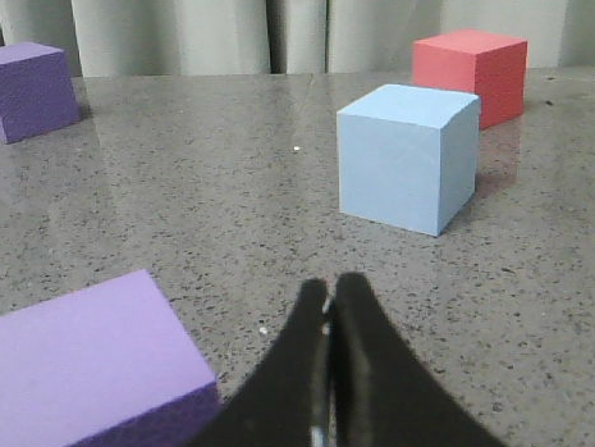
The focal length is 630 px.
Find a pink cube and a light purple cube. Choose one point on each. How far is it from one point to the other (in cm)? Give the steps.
Pink cube: at (480, 63), depth ≈ 45.1 cm
Light purple cube: at (19, 92), depth ≈ 47.8 cm
Difference in the image plane ≈ 34.2 cm
Depth difference = 47.8 - 45.1 = 2.7 cm
Straight-line distance = √(difference in the image plane² + depth difference²) = √(34.2² + 2.7²) = 34.3 cm
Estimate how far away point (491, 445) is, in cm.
6.6
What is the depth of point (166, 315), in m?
0.178
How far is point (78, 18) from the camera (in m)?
0.638
